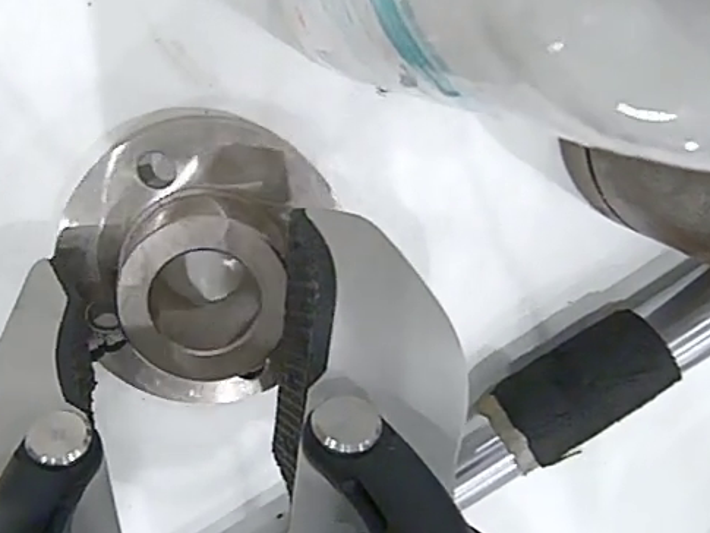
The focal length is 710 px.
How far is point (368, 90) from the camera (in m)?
0.132
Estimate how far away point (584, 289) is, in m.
0.148
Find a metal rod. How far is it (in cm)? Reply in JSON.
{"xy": [696, 308], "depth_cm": 13.7}
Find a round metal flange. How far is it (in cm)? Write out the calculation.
Pixel: (174, 232)
Endpoints: (138, 387), (230, 114)
Size in the image = √((230 − 138)² + (387 − 114)²) = 288 px
Physical size ≈ 5.3 cm
Depth = focal length × physical size ÷ size in the image = 710 × 5.3 ÷ 288 = 13.1 cm
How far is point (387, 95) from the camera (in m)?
0.133
